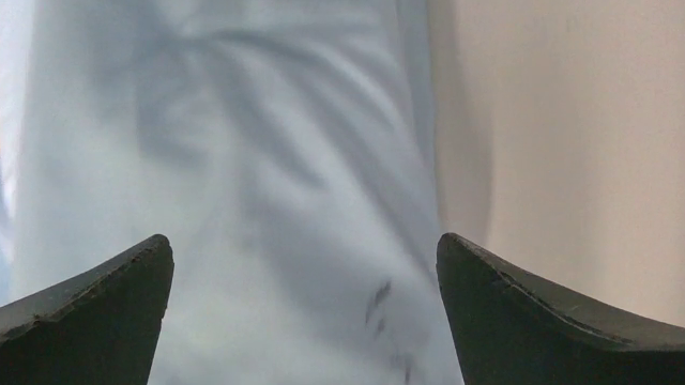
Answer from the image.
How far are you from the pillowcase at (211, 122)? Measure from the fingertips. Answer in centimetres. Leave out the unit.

9.3

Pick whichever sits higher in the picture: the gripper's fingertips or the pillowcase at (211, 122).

the pillowcase at (211, 122)

